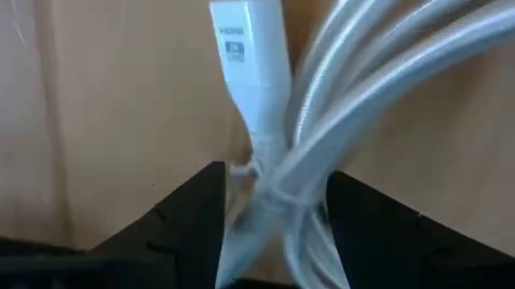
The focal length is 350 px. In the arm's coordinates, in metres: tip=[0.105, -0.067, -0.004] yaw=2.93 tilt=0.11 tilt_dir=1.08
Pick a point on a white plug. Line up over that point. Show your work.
White plug: at (249, 45)
Where the gripper would land: (276, 184)
Offset right in the picture ~ -0.009 m
Offset up in the picture ~ 0.045 m
Picture right, in the arm's axes = (cos(yaw), sin(yaw)) = (cos(2.93), sin(2.93)) = (-0.978, 0.210)
Picture up, in the arm's axes = (-sin(yaw), cos(yaw)) = (-0.210, -0.978)
Move = offset right * picture right + offset up * picture up = -0.009 * (-0.978, 0.210) + 0.045 * (-0.210, -0.978) = (-0.001, -0.046) m
Target = tip + move = (0.105, -0.067) + (-0.001, -0.046) = (0.104, -0.113) m
Length of the move = sqrt((-0.001)**2 + (-0.046)**2) = 0.046 m
Already lined up (within 0.02 m)? 0.046 >= 0.02, so no
